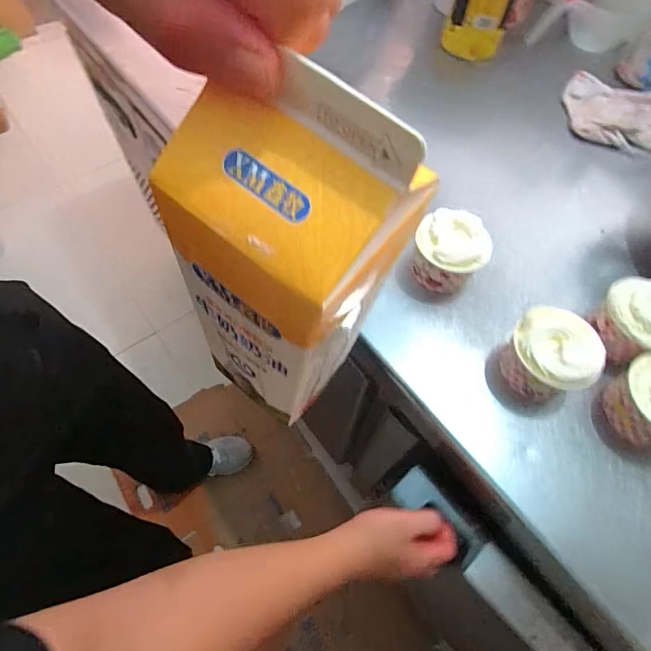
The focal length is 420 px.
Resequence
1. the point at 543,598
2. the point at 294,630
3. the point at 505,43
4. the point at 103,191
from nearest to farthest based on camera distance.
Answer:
the point at 543,598 → the point at 505,43 → the point at 294,630 → the point at 103,191

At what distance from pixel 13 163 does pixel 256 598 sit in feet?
6.350

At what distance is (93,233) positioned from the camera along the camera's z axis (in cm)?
155.0

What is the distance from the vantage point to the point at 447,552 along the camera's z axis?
1.285ft

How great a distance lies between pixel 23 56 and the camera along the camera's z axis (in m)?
2.002

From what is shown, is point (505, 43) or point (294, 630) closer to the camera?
point (505, 43)

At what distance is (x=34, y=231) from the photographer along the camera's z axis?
4.939 feet

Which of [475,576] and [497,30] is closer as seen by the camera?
[475,576]

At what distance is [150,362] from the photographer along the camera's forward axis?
4.231 feet

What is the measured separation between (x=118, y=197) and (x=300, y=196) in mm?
1772

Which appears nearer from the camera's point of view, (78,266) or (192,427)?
(192,427)

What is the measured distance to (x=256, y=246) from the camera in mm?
124

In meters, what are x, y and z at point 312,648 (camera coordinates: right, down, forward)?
(-0.031, 0.782, 1.009)

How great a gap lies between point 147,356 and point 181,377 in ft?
0.465

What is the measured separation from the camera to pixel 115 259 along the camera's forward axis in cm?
151.3

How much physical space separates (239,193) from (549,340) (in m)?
0.354

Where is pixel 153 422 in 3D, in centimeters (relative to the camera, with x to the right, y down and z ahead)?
(-29.6, 16.7, 71.9)

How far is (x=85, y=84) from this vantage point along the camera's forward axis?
207.2 cm

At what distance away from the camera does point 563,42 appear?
76.8 centimetres

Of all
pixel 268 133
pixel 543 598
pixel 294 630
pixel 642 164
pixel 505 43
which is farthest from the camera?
pixel 294 630

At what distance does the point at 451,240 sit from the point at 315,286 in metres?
0.351

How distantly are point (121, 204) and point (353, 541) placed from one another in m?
1.635

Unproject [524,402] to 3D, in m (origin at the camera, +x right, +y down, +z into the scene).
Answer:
(0.200, 0.078, 0.419)
